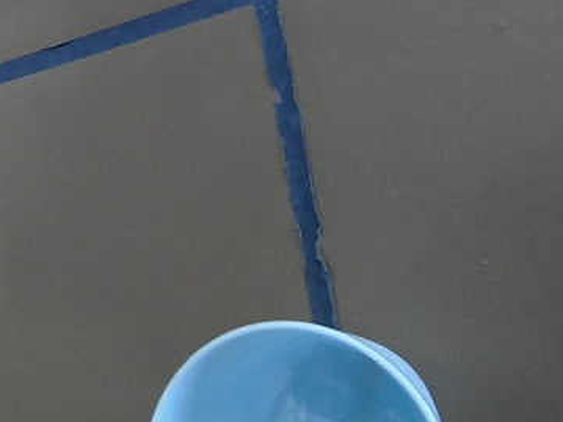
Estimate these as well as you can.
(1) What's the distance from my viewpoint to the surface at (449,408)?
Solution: 25.1 cm
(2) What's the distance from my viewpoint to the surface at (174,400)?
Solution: 19.1 cm
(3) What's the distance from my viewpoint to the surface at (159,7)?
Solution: 29.2 cm
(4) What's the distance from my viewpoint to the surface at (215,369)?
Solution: 19.4 cm
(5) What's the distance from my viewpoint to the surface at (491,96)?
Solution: 25.4 cm
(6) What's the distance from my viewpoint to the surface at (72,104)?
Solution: 30.0 cm
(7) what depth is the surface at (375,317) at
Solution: 25.9 cm
